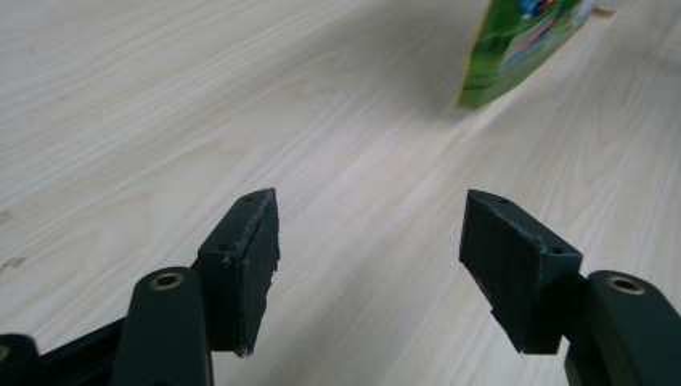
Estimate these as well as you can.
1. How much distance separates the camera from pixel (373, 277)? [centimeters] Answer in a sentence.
From the viewpoint of this photo, pixel (373, 277) is 17.3 centimeters away.
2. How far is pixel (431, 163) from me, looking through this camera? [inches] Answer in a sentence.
From the lens, pixel (431, 163) is about 8.5 inches away.
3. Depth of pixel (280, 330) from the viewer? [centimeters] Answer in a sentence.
Pixel (280, 330) lies at roughly 15.4 centimeters from the camera.
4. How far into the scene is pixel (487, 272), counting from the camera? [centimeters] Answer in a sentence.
From the viewpoint of this photo, pixel (487, 272) is 9.1 centimeters away.
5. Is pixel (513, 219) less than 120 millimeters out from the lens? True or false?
True
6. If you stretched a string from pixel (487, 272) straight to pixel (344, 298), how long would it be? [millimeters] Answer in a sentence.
Pixel (487, 272) and pixel (344, 298) sit about 88 millimeters from each other.
